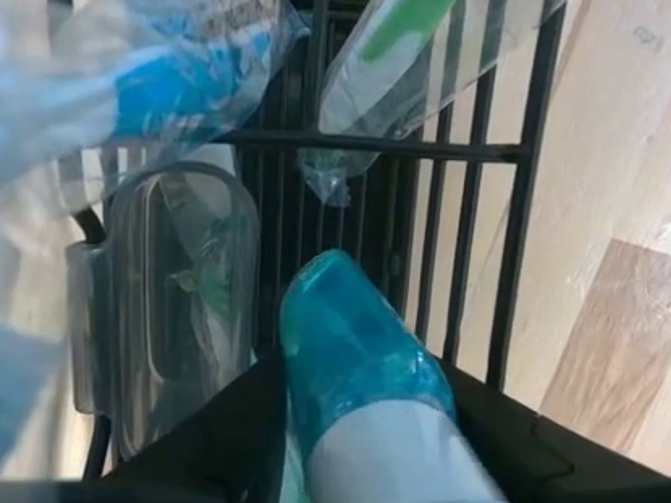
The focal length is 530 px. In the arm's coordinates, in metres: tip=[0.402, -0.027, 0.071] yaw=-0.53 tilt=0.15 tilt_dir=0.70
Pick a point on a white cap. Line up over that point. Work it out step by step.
White cap: at (374, 406)
Where the gripper would land: (352, 371)
Gap right in the image ~ -0.002 m
Gap up in the image ~ 0.009 m (measured in the arm's xy plane; from this camera angle, the point appears below the landing spot)
Image right, in the arm's axes = (cos(yaw), sin(yaw)) = (cos(-0.53), sin(-0.53)) = (0.863, -0.506)
Image up, in the arm's axes = (-sin(yaw), cos(yaw)) = (0.506, 0.863)
Move = gap right * image right + gap up * image up = -0.002 * (0.863, -0.506) + 0.009 * (0.506, 0.863) = (0.003, 0.009) m
Target = tip + move = (0.402, -0.027) + (0.003, 0.009) = (0.405, -0.018) m
Length of the move = sqrt(0.003**2 + 0.009**2) = 0.009 m
Lined up before the move (within 0.02 m)? 0.009 < 0.02, so yes
